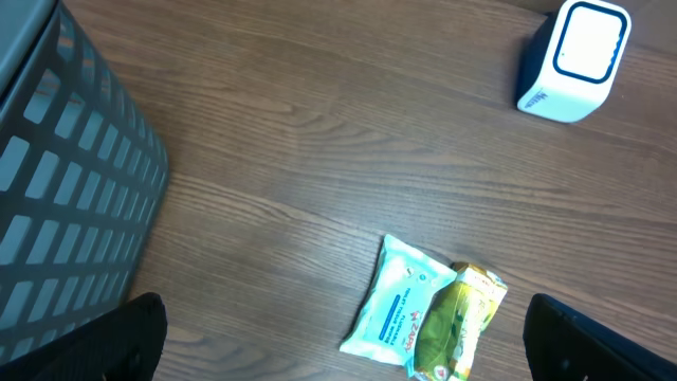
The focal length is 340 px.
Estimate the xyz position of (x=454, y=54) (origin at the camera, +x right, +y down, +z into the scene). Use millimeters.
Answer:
(156, -188, 468)

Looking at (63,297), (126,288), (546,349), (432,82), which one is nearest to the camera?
(546,349)

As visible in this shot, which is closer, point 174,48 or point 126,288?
point 126,288

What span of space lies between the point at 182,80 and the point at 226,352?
32.4 centimetres

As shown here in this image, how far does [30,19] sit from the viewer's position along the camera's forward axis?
15.8cm

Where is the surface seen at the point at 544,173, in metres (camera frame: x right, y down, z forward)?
(0.264, -0.025, 0.443)

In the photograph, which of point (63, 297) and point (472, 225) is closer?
point (63, 297)

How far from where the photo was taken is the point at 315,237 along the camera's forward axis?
39.8cm

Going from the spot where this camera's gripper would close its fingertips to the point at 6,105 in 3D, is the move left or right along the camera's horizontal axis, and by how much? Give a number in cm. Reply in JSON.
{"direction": "left", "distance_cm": 15.0}

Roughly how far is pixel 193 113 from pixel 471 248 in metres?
0.374

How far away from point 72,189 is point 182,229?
0.176 meters

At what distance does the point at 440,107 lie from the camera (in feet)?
1.473

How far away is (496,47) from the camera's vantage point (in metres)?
0.476

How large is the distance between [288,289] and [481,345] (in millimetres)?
229

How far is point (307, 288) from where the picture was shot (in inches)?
15.20

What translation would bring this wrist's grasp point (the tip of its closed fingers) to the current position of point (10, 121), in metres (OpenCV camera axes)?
(-0.152, -0.066, 0.062)

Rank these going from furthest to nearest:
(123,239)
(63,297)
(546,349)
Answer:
(123,239), (63,297), (546,349)

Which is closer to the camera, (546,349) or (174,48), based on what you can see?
(546,349)

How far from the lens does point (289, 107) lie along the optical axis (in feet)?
1.409

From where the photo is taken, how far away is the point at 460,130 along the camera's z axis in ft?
1.458

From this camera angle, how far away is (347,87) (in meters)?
0.443

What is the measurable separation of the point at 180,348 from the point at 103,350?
34.4 centimetres

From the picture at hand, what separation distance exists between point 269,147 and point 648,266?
19.60 inches

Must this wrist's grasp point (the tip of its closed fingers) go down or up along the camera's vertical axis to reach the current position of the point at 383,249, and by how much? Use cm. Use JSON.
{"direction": "down", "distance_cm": 3.2}

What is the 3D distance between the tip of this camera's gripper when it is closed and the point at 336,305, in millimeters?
304

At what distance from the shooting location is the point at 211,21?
1.460 ft

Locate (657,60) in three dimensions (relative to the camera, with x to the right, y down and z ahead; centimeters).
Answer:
(46.1, -19.1, 49.6)
